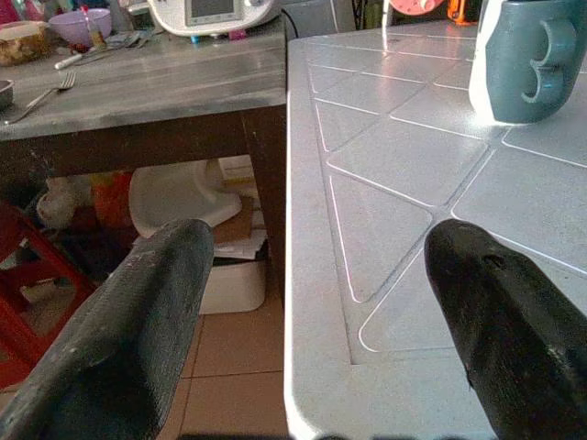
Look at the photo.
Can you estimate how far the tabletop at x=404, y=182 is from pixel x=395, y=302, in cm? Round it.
They're about 11 cm apart.
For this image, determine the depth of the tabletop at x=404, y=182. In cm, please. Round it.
Depth: 26 cm.
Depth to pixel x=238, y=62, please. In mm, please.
591 mm from the camera.
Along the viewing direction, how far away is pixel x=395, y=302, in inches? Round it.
Approximately 7 in.
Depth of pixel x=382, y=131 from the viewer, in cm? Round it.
Looks like 33 cm.
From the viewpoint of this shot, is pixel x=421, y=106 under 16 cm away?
No.
